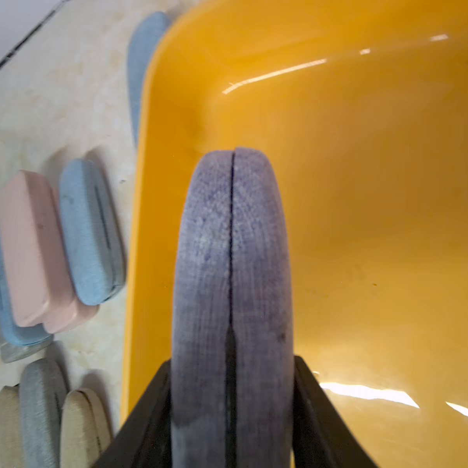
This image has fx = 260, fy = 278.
Query: Give an estimate of the overall length of the blue case at <87, 215>. (in millimeters)
Result: 155 mm
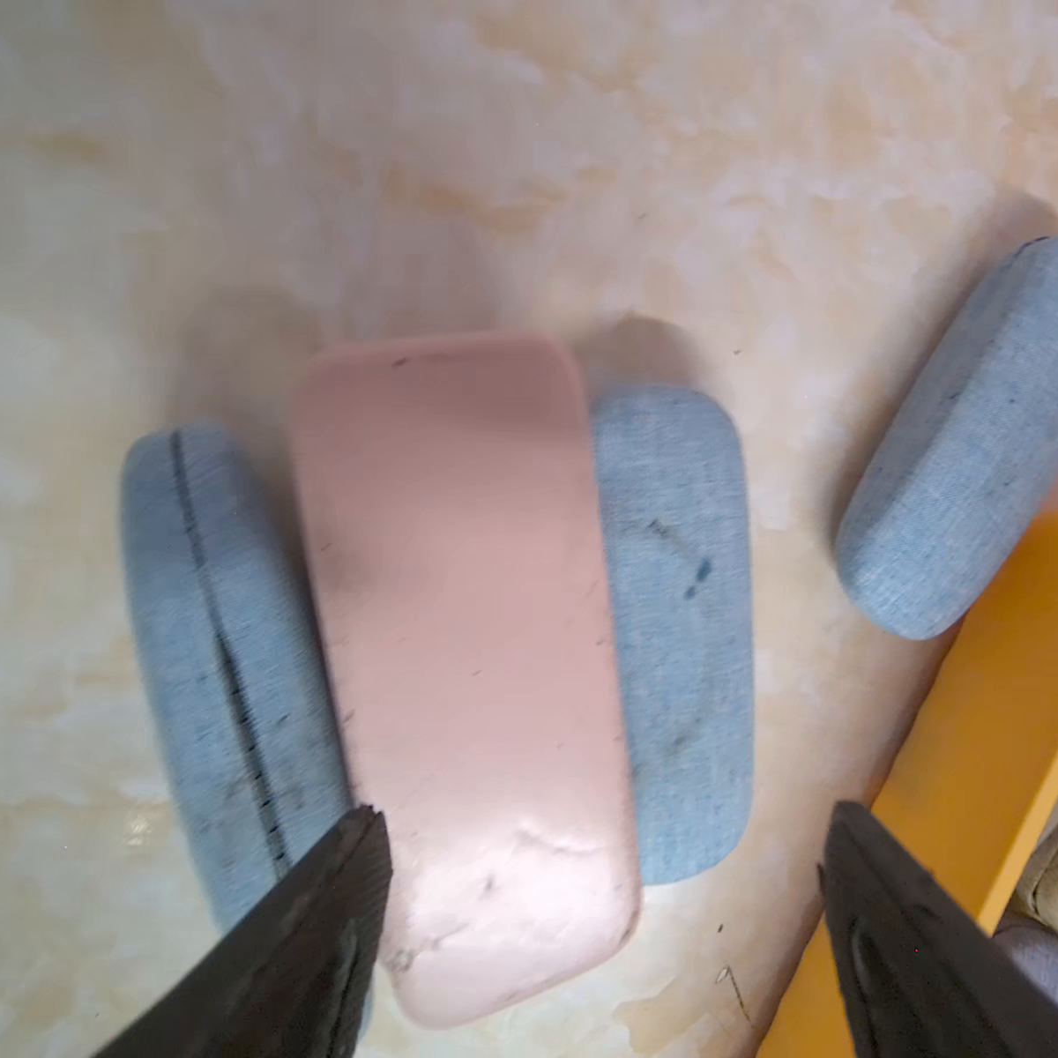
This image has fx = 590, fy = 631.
Query: Give an estimate of the overall length of the pink case. (in millimeters)
Result: 157 mm
